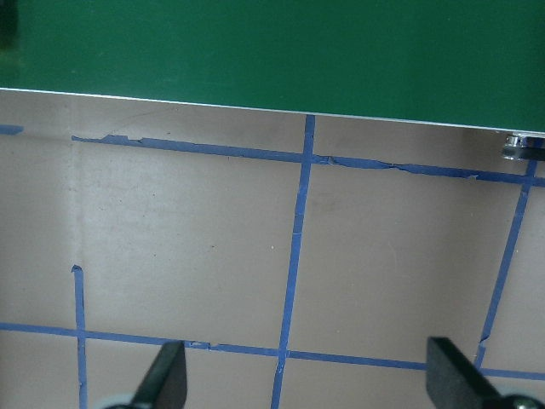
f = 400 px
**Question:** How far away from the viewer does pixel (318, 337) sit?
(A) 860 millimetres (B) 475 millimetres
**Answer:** B

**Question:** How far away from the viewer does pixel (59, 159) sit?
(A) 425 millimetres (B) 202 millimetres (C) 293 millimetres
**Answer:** A

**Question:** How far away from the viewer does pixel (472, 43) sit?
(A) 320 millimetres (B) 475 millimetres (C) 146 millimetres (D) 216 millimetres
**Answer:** A

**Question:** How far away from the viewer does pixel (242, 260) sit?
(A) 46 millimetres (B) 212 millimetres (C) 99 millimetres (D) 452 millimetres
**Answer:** D

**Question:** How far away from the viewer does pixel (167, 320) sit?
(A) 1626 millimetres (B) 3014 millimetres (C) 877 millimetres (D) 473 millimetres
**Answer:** D

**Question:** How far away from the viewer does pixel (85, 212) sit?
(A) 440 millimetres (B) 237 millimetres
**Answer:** A

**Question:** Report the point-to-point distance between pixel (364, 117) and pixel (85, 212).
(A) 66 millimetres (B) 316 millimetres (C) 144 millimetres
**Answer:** B

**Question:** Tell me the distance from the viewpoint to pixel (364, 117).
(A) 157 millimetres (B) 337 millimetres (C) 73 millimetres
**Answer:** B

